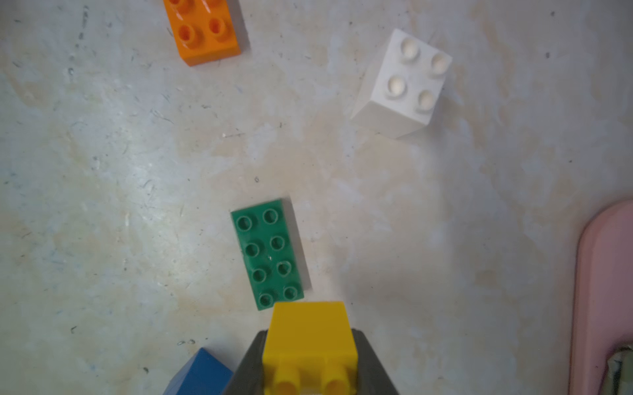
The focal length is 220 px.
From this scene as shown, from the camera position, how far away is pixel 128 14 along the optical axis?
12.3 centimetres

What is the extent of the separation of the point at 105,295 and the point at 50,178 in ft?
0.245

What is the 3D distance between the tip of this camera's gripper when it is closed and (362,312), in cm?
7.9

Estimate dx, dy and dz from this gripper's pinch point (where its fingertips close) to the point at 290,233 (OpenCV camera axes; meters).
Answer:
(-0.015, -0.033, 0.054)

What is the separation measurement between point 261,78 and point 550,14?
19.0 cm

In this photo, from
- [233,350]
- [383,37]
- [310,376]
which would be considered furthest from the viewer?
[233,350]

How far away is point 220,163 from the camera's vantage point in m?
0.139

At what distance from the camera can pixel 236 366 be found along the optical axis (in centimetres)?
16.0

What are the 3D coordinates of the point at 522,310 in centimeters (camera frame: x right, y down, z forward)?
(16.5, 7.6, 17.3)

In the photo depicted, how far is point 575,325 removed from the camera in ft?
0.577

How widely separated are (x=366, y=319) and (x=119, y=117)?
0.202 metres

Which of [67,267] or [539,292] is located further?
[539,292]

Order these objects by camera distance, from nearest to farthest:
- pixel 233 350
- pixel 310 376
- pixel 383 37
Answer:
pixel 310 376, pixel 383 37, pixel 233 350

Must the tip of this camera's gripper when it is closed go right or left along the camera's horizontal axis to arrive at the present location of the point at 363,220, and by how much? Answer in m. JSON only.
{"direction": "right", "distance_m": 0.034}

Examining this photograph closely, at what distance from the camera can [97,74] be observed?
4.97 inches

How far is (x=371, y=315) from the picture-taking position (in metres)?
0.163

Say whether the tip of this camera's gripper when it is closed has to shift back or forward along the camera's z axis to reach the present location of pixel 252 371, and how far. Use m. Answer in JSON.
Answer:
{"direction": "back", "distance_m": 0.025}

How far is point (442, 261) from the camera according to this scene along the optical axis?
161mm

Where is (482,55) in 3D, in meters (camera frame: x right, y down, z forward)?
(0.110, -0.091, 0.143)

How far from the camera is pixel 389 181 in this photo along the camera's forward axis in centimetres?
14.9

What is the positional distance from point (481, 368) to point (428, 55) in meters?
0.218

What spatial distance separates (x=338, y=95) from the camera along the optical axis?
0.139 m

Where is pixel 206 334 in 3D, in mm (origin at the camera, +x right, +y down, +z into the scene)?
(-74, 83, 155)

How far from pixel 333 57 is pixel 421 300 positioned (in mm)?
167

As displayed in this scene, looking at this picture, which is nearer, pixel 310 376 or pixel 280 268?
pixel 310 376

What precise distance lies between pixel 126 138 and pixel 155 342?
0.127 metres

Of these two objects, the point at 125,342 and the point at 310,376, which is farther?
the point at 125,342
